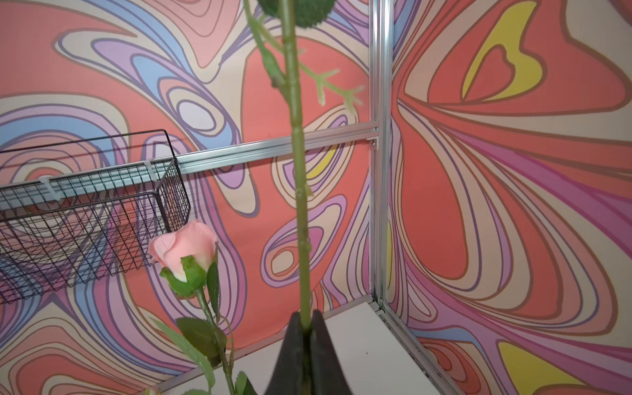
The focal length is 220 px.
3D dist the surface at (253, 229) to the surface at (127, 101) (cm):
31.4
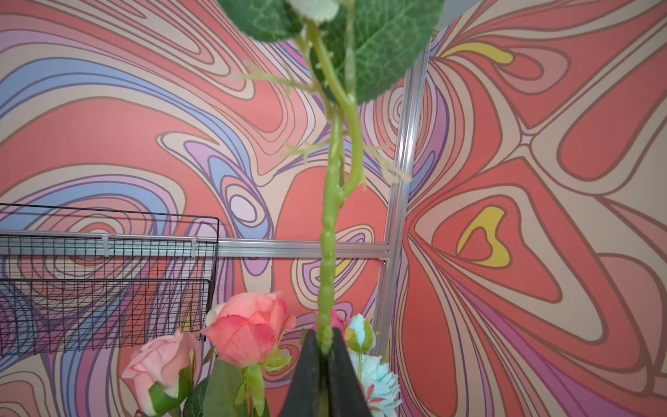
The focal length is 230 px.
3D dist the surface at (117, 142) to the surface at (512, 96) (cm):
68.3
